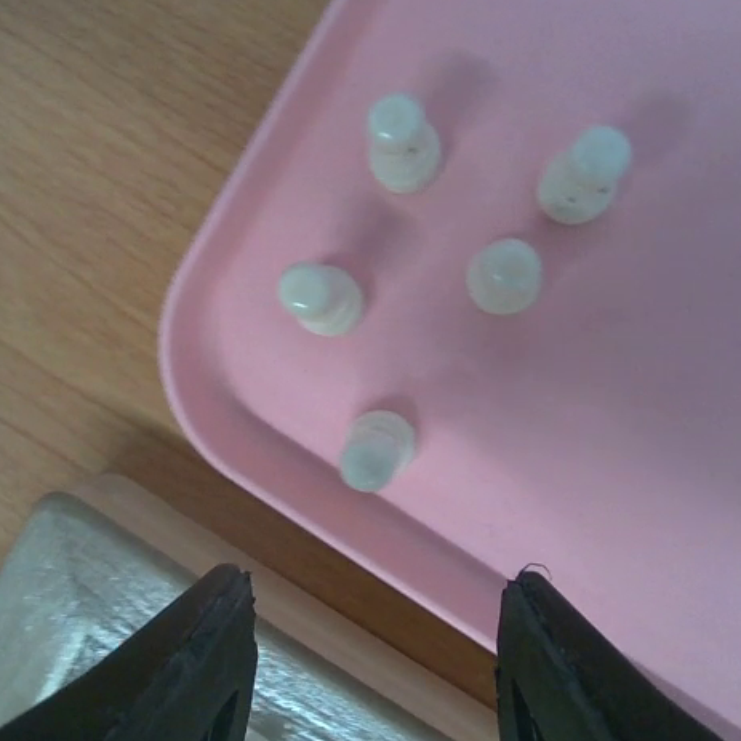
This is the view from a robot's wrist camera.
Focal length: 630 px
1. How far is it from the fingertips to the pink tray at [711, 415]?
approx. 8.8 centimeters
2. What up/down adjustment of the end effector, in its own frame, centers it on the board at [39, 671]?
down 4.5 centimeters
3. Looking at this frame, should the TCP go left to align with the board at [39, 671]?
yes
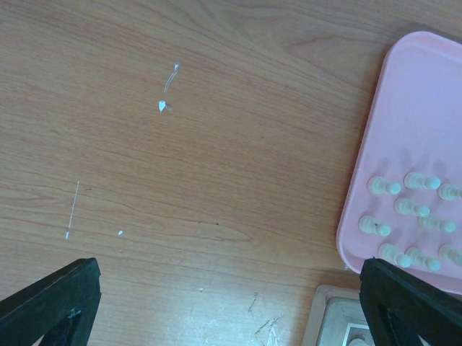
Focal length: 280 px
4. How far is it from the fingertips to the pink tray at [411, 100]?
approx. 25.4 centimeters
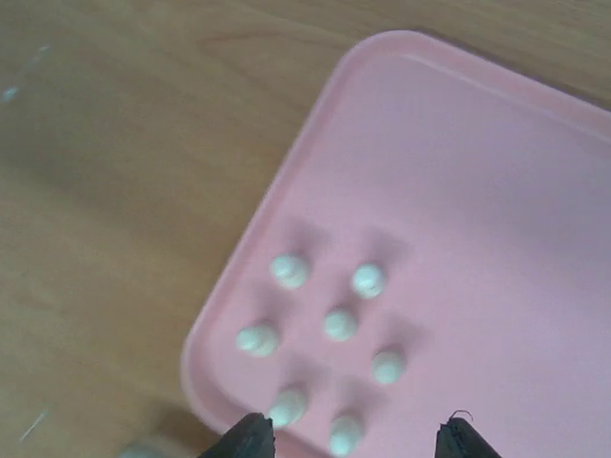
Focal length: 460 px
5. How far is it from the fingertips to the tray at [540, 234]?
approx. 16.9 centimeters
